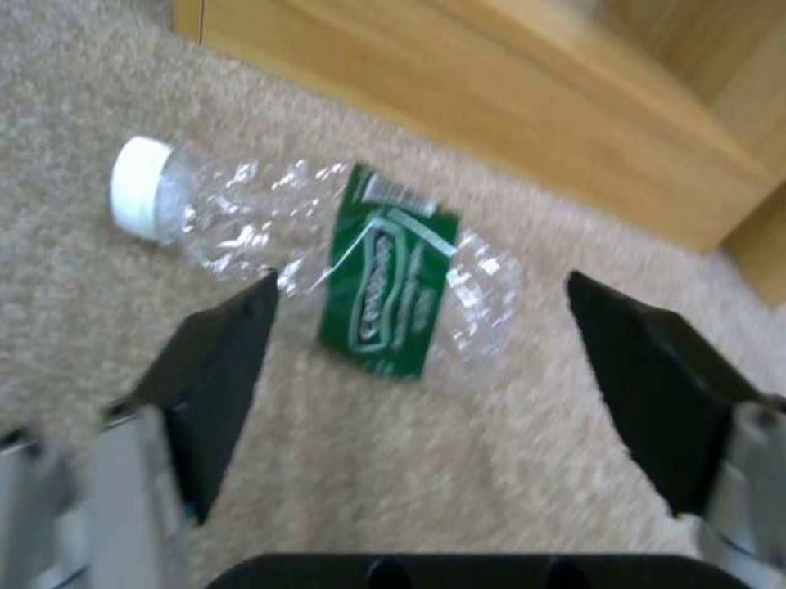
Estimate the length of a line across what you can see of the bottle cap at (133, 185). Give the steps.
Physical span ≈ 1.7 cm
Edge pixels: (111, 181), (157, 190)
Span in the image = √((157 - 111)² + (190 - 181)²) = 47 px
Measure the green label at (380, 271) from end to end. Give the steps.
Physical span ≈ 4.6 cm
Edge pixels: (331, 259), (443, 288)
Span in the image = √((443 - 331)² + (288 - 259)²) = 116 px
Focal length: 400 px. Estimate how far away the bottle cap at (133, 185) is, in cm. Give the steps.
Depth = focal length × physical span / span in the image = 400 × 1.7 / 47 = 14.5 cm
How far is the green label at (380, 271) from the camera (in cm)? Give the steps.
Depth = focal length × physical span / span in the image = 400 × 4.6 / 116 = 15.9 cm
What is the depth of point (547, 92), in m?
0.315
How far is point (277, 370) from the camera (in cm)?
17.3
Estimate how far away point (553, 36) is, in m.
0.299
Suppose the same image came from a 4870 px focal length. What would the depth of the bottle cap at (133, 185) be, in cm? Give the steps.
Depth = focal length × physical span / span in the image = 4870 × 1.7 / 47 = 176.1 cm
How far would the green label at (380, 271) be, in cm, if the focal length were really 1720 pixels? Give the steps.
Depth = focal length × physical span / span in the image = 1720 × 4.6 / 116 = 68.2 cm
